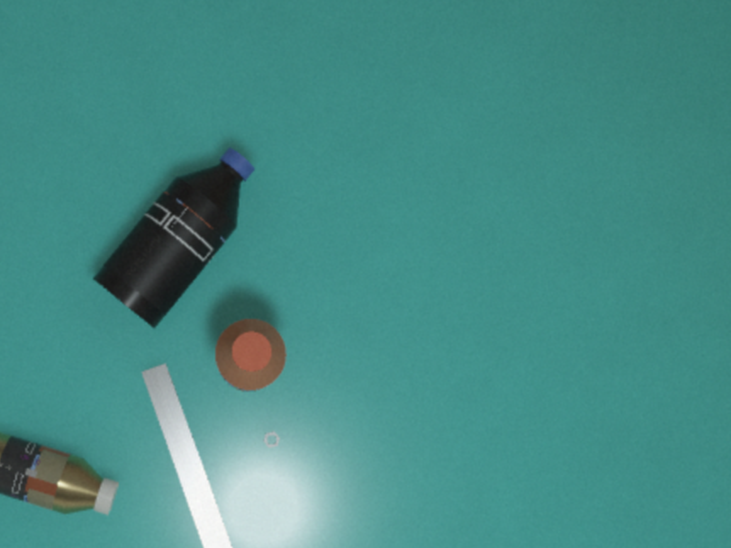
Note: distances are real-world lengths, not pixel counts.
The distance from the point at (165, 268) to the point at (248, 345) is 0.149 m.
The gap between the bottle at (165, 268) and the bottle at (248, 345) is 0.051 m.
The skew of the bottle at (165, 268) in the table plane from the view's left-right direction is 51°.
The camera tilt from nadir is 8°.
